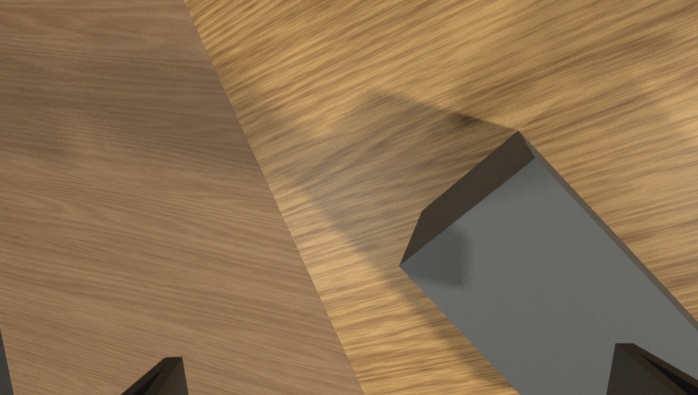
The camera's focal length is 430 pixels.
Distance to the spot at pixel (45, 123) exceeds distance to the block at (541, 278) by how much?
Around 4.7 inches deeper.
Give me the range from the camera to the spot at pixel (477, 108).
It's about 7.3 inches away.
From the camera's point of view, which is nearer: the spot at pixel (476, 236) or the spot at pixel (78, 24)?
The spot at pixel (476, 236) sits closer.
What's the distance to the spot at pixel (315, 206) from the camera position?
Roughly 8.6 inches.
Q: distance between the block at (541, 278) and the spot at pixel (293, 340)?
Roughly 6.1 inches.
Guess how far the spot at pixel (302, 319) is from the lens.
The camera is 9.5 inches from the spot at pixel (302, 319).
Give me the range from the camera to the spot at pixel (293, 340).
9.7 inches.
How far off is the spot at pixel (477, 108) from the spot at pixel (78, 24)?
roughly 8.2 inches
